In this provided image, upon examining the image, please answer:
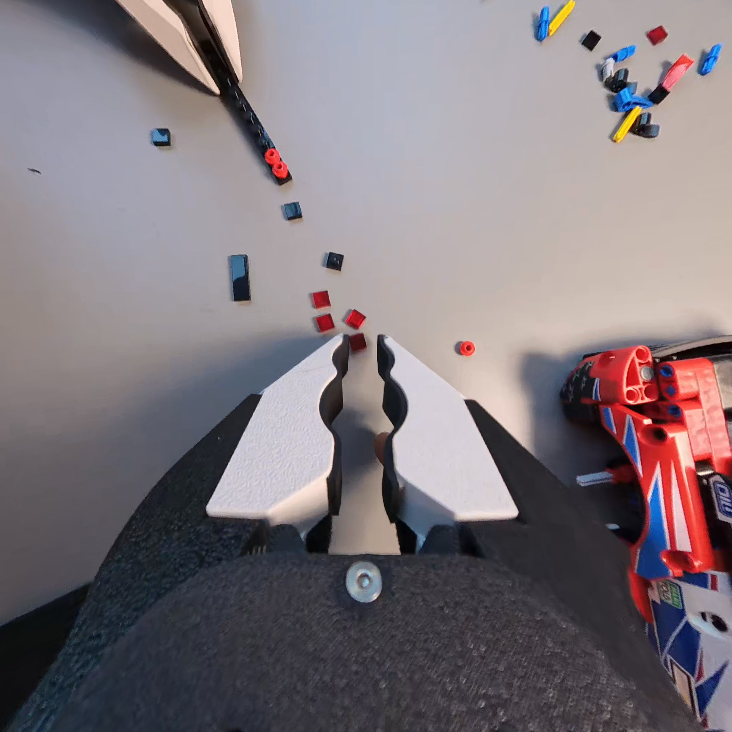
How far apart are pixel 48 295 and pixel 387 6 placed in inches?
9.66

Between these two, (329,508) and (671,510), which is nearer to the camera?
(329,508)

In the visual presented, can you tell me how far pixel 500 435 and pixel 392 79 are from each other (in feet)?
0.673

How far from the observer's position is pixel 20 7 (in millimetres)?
165

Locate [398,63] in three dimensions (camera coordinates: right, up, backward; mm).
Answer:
(18, 173, -176)

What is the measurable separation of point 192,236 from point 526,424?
203 millimetres

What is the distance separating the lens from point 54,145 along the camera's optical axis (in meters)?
0.161

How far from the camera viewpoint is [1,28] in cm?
16.3

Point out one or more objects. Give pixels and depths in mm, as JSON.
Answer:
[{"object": "red tile", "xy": [357, 341], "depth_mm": 160}]

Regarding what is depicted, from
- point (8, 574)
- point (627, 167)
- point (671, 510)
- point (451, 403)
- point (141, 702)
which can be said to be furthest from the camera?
point (627, 167)

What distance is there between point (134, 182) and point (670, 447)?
0.903 feet

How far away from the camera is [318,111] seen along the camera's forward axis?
17.1cm

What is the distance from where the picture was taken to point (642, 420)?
4.87 inches

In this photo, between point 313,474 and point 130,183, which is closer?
point 313,474

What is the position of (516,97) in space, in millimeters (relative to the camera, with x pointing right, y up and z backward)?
(87, 156, -179)

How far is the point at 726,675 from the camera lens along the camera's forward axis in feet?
0.376

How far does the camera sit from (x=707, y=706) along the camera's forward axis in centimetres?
11.9

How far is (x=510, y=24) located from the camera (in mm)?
182
